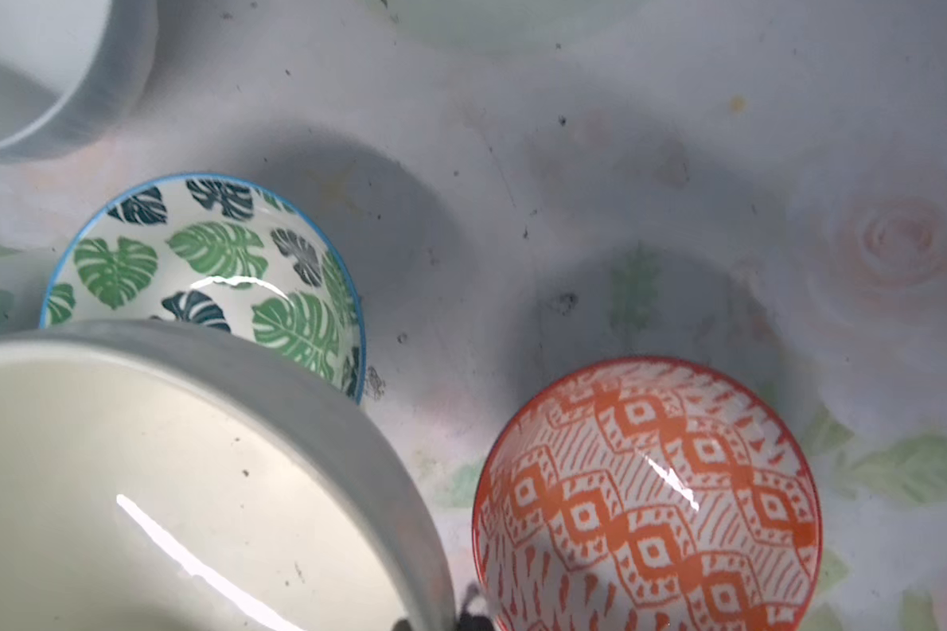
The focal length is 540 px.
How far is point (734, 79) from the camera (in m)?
0.228
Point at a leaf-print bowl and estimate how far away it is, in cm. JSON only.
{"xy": [201, 251], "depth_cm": 22.5}
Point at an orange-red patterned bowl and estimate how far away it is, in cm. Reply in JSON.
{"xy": [647, 500], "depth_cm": 23.0}
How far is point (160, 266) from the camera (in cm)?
21.9
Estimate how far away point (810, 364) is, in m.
0.232
